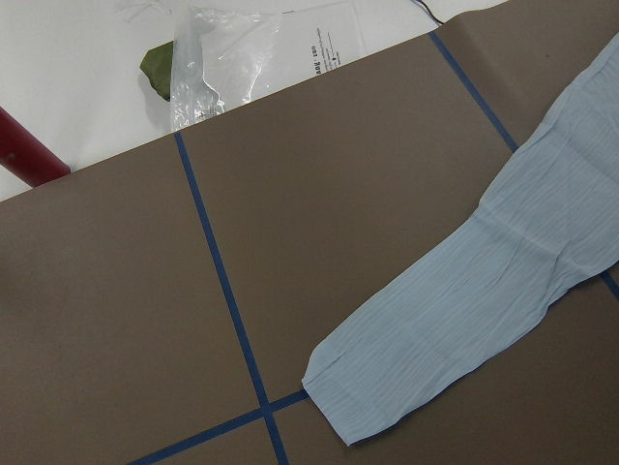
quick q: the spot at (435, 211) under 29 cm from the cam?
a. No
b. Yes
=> a
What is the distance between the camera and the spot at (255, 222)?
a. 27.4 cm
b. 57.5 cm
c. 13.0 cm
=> b
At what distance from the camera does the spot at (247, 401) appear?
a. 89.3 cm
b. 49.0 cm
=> b
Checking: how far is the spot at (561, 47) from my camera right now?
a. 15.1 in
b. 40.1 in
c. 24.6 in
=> c
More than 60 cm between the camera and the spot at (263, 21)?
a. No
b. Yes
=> b
